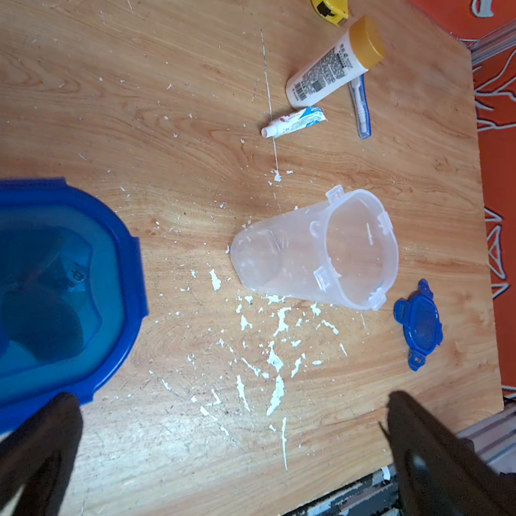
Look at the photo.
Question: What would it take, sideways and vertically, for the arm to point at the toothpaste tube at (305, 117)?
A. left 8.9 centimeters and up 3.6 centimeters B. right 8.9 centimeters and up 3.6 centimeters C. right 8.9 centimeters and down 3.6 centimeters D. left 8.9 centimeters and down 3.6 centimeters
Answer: B

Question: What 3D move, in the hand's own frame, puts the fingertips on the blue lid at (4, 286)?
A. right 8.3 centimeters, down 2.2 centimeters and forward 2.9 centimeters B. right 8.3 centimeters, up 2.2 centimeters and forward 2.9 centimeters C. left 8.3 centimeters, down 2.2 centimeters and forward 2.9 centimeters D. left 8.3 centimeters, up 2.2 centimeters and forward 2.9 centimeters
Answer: D

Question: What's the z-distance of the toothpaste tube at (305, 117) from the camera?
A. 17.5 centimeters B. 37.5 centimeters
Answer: B

